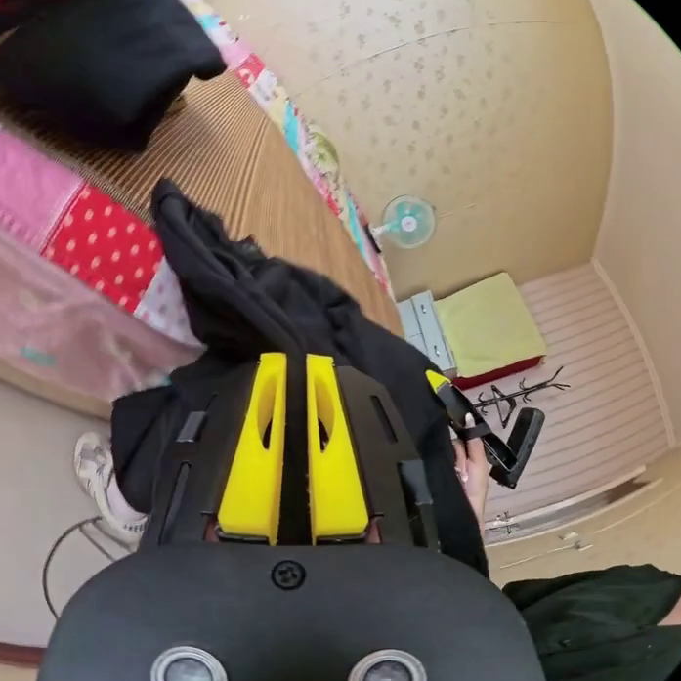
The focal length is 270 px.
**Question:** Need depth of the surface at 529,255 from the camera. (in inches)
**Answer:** 93.6 in

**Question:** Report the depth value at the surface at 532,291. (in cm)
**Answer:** 263.7 cm

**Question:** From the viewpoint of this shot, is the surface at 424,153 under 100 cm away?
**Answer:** No

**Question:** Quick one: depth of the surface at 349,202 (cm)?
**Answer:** 154.9 cm

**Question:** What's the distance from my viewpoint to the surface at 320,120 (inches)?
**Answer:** 53.5 in

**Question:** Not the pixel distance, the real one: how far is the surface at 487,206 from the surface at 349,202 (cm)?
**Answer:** 123.0 cm

